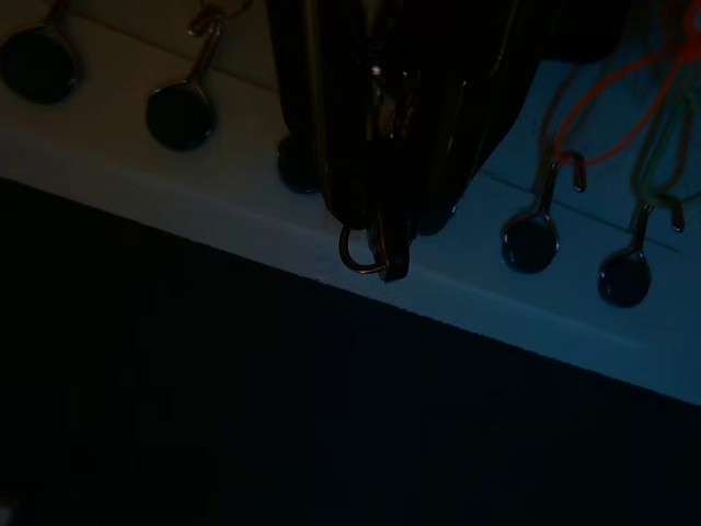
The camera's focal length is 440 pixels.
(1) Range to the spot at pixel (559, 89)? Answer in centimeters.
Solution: ~14.3 centimeters
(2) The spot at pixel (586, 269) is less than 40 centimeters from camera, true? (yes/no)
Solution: yes
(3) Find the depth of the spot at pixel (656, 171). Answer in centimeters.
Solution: ~15.0 centimeters
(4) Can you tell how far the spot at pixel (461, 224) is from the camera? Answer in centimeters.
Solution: ~14.3 centimeters
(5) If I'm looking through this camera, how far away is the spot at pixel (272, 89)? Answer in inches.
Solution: ~5.2 inches
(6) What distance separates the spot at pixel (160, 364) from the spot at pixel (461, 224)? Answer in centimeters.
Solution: ~10.8 centimeters
